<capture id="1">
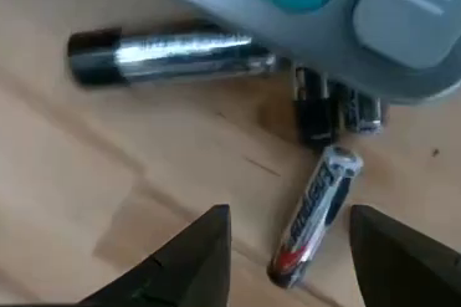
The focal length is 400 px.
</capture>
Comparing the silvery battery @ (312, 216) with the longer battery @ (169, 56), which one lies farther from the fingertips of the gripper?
longer battery
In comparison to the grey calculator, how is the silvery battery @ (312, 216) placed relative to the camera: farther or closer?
farther
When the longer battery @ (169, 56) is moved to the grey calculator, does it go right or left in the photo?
right
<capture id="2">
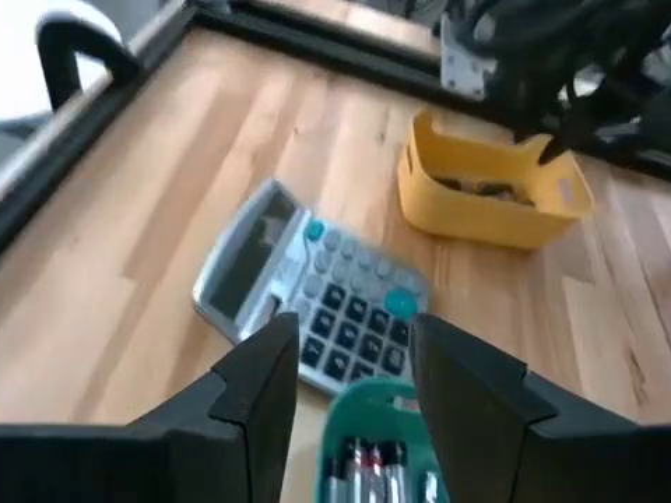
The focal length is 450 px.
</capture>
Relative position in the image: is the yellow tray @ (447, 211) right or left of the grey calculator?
right
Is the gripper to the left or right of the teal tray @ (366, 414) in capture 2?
left
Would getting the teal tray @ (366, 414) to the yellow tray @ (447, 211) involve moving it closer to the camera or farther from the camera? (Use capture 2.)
farther
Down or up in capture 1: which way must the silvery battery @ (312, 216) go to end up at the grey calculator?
up
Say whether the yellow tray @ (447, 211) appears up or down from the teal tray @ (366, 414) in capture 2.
up
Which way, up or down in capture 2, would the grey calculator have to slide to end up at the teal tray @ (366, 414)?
down
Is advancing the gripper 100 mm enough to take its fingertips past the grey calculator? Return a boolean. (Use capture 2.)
False
